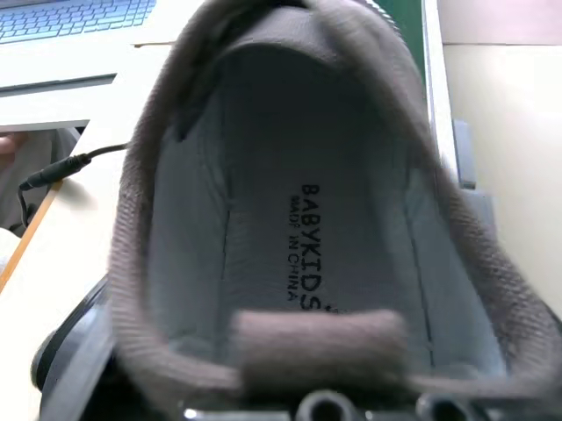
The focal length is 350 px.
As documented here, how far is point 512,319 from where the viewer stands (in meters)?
0.07

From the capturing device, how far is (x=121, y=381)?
0.07 meters

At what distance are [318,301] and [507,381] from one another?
0.184ft

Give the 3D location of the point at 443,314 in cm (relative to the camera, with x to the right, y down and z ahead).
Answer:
(4.1, 2.6, 8.6)

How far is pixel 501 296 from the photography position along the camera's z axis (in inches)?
2.68

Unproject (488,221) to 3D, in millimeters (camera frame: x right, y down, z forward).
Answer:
(55, 2, 91)

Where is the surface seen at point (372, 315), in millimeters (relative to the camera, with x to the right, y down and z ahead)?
(17, 19, 65)

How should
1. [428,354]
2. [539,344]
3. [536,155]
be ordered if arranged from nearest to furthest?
[539,344]
[428,354]
[536,155]

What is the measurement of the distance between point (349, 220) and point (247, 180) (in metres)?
0.04

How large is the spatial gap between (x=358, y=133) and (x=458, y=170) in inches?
1.53

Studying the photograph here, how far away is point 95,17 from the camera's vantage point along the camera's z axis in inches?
20.23

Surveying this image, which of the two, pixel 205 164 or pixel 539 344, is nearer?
pixel 539 344

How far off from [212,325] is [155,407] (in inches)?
1.48

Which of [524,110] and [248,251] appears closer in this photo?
[248,251]

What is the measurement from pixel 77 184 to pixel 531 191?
11.19 inches

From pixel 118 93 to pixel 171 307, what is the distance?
25.6 centimetres

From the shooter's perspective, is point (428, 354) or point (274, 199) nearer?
point (428, 354)

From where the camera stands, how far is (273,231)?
0.403 ft

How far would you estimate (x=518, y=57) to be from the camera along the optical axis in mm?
275

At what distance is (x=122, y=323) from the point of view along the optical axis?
0.07 meters

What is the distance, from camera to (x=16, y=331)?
17.5 cm

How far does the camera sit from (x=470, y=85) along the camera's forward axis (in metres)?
0.26

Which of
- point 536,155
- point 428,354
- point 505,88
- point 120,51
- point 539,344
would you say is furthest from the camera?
point 120,51
